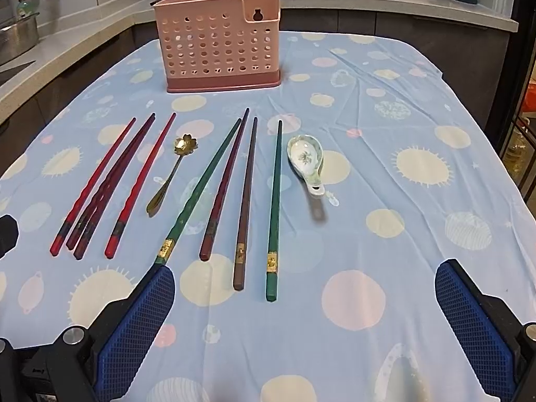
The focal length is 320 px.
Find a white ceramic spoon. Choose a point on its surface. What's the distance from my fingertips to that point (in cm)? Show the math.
Where the fingertips would meet: pixel (309, 265), depth ~ 12.9 cm
White ceramic spoon: pixel (307, 163), depth ~ 33.6 cm
Forward = object depth - fingertip depth = 33.6 - 12.9 = 20.7 cm
Right of the fingertips ~ 0.0 cm
Down from the fingertips ~ -5.1 cm
Straight-line distance = sqrt(forward**2 + right**2 + down**2) = sqrt(20.7**2 + 0.0**2 + (-5.1)**2) = 21.3 cm
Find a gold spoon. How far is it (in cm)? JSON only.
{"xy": [168, 173], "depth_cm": 32.3}
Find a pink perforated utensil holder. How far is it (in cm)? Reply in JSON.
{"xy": [220, 43], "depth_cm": 43.1}
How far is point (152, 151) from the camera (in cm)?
34.9
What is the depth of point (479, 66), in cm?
100.6
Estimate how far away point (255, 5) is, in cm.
45.1
